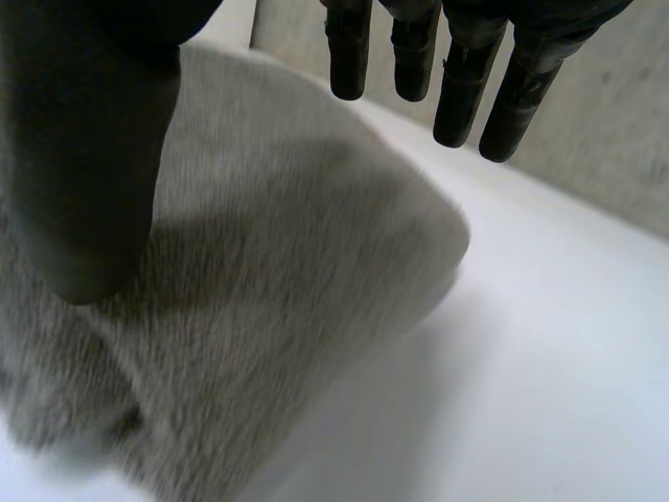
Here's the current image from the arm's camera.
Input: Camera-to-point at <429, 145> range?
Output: The photo places the point at <429, 145> at a depth of 612 mm.
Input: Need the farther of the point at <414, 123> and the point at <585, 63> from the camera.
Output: From the camera's viewpoint, the farther of the point at <414, 123> and the point at <585, 63> is the point at <414, 123>.
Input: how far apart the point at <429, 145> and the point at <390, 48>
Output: The 3D distance between the point at <429, 145> and the point at <390, 48> comes to 212 mm.
